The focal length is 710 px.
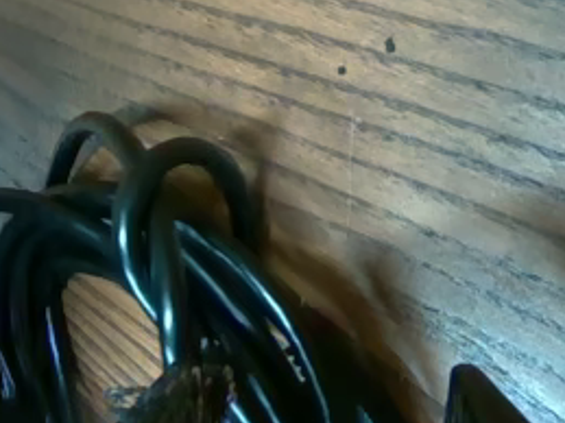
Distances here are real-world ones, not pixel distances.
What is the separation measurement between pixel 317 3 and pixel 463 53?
0.030 meters

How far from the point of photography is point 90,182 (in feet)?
0.518

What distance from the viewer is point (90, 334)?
18.2cm

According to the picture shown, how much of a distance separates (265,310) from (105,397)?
0.235 ft

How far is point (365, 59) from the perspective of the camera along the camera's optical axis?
12.4 centimetres

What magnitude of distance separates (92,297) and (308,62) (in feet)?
0.280

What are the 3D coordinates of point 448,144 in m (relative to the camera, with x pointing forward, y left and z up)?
(0.119, -0.028, 0.011)

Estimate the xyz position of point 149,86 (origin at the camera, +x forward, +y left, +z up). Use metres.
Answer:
(0.156, 0.029, 0.028)

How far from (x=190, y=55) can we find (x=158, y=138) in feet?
0.068

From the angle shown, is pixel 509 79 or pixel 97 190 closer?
pixel 509 79

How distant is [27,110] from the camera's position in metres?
0.181

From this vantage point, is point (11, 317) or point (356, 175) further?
point (11, 317)

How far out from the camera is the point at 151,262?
0.440 feet

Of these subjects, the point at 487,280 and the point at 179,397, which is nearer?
the point at 179,397

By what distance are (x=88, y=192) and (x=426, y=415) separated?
0.083m

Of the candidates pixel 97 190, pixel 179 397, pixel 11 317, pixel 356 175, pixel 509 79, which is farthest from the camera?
pixel 11 317

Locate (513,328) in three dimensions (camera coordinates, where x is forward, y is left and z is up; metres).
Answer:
(0.119, -0.039, -0.020)

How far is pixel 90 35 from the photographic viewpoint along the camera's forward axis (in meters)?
0.163

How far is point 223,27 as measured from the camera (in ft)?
0.462

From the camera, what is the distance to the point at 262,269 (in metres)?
0.133

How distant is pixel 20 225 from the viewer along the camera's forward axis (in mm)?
167

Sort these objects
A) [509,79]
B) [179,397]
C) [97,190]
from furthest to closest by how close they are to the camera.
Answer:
[97,190]
[509,79]
[179,397]
